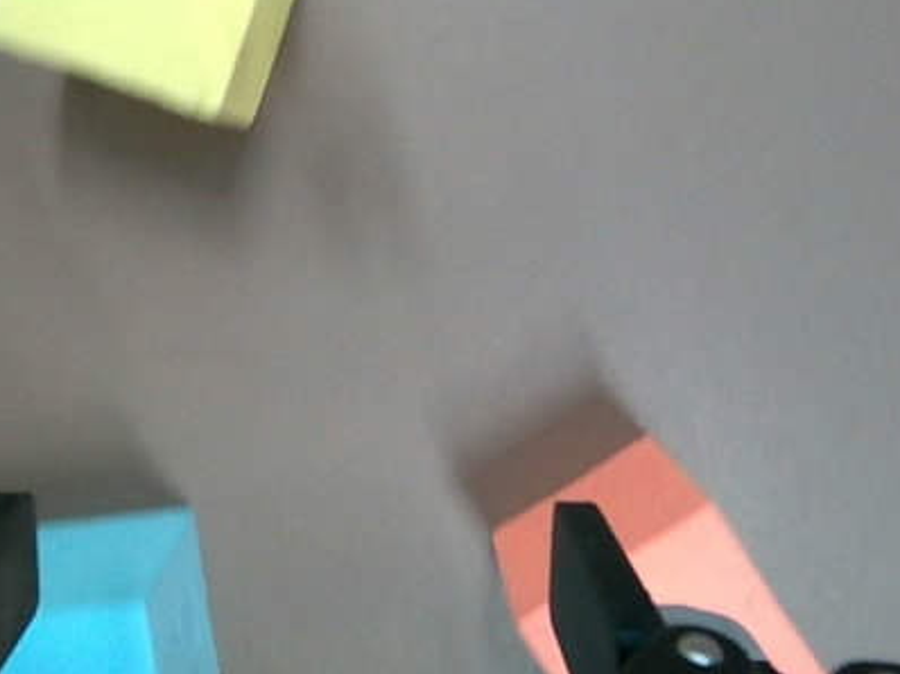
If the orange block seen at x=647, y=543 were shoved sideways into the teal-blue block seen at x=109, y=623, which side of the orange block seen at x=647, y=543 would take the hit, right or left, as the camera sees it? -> Left.
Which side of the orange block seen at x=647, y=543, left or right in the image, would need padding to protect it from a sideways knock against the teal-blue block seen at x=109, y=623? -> Left.
